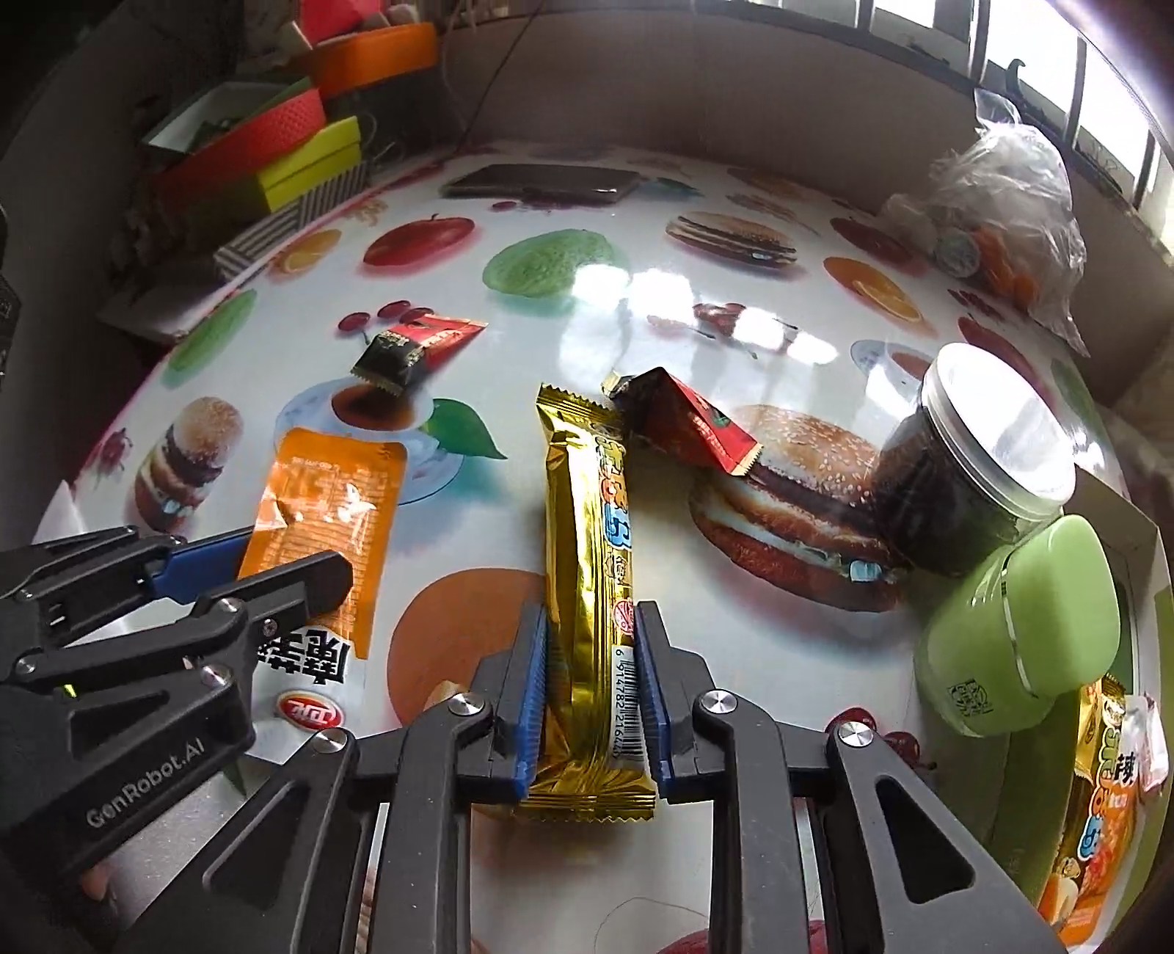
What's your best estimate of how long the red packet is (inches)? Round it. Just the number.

2

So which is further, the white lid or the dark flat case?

dark flat case

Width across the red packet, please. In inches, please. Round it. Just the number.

1

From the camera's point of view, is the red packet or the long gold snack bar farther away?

red packet

